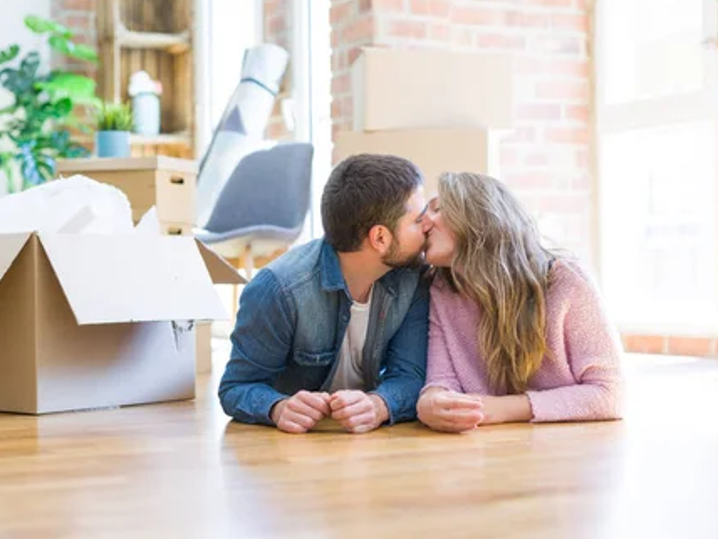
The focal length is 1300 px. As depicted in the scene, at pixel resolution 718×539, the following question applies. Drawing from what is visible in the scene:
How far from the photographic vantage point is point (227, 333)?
6.66 metres

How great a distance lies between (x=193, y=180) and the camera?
4117 mm

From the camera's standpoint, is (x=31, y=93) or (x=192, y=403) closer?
(x=192, y=403)

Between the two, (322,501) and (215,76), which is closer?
(322,501)

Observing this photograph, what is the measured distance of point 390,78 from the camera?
4109 mm

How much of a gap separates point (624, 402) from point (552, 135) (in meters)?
2.84

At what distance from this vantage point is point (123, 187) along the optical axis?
4.00 metres

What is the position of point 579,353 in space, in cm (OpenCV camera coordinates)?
(43, 16, 256)

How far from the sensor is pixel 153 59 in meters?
7.29

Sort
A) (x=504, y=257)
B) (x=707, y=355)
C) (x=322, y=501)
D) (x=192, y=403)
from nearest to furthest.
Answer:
(x=322, y=501)
(x=504, y=257)
(x=192, y=403)
(x=707, y=355)

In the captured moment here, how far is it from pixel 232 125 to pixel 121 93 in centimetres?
129

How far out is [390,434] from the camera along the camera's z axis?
2.41m

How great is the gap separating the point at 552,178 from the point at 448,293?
2.81m

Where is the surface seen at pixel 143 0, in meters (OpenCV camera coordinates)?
(-1.21, -1.50, 7.26)

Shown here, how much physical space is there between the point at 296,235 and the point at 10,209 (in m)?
2.40

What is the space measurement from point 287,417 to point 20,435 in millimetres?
516

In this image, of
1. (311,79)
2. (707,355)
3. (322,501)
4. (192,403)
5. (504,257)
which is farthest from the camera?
(311,79)

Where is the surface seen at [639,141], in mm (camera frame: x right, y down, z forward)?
(1129, -513, 5280)

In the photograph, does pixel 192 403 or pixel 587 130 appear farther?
pixel 587 130

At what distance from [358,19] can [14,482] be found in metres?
3.14

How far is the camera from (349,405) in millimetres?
2399

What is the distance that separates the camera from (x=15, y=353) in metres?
2.85

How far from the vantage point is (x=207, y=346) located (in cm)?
407
